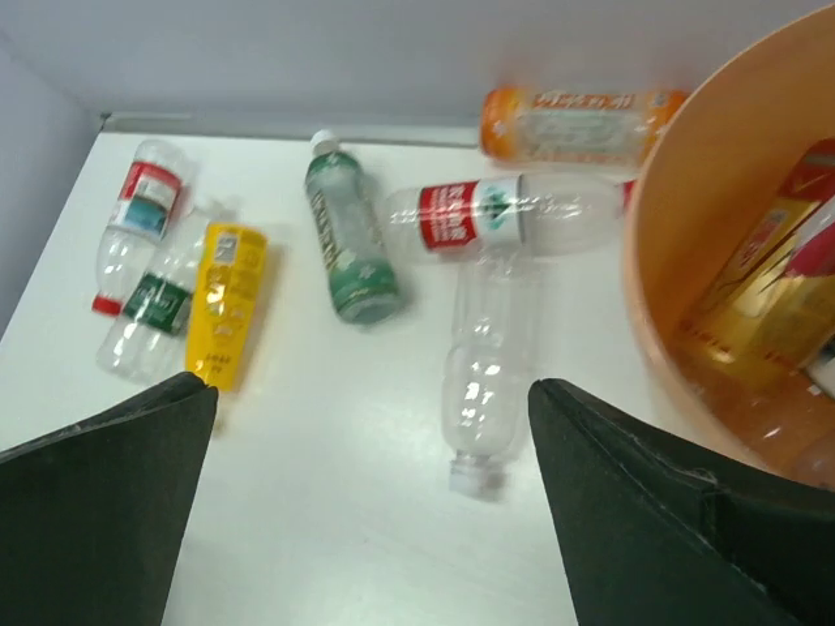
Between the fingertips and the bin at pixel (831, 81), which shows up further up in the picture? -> the bin at pixel (831, 81)
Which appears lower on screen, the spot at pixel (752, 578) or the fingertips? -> the spot at pixel (752, 578)
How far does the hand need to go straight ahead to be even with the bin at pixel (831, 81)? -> around 17 cm
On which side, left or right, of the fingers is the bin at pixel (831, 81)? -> right
